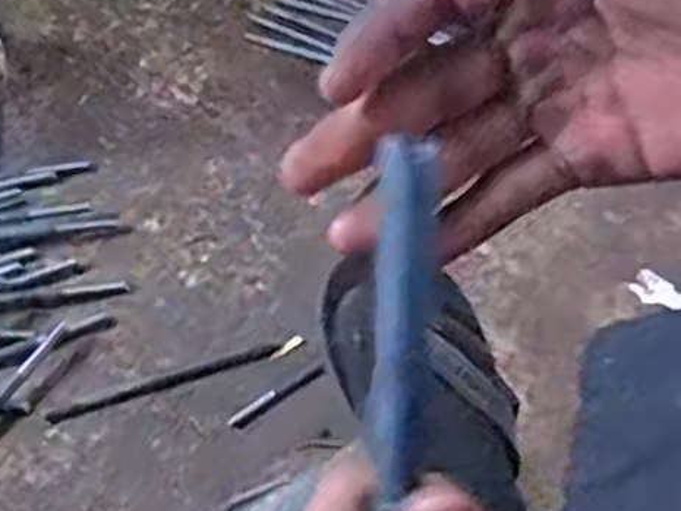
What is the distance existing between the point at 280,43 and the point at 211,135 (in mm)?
219

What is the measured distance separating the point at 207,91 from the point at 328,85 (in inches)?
45.35

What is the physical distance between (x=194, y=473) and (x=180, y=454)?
2.5 centimetres

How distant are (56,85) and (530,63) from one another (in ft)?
3.80

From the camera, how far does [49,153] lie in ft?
4.15

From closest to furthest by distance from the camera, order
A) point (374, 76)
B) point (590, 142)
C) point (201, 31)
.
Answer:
point (374, 76), point (590, 142), point (201, 31)

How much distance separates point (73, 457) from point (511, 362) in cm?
49.8

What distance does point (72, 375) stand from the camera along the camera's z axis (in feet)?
3.49

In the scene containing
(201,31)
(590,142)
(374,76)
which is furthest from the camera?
(201,31)

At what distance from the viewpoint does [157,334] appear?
3.609ft

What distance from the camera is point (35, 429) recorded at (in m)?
1.03

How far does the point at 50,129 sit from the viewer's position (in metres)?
1.29

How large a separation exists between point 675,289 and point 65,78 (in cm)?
85.3

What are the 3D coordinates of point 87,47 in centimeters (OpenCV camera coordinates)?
(-37.5, -30.8, 138.0)

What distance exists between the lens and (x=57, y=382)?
105.7cm

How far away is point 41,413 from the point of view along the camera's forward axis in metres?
1.04

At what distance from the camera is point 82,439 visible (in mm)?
1023

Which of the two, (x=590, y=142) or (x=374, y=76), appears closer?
(x=374, y=76)

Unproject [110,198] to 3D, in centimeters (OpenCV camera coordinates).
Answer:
(-29.5, -7.3, 120.7)

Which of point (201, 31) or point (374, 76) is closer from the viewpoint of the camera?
point (374, 76)

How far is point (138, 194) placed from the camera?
4.005ft

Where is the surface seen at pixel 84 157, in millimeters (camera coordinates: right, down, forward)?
(-346, -132, 1265)

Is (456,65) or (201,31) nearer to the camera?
(456,65)
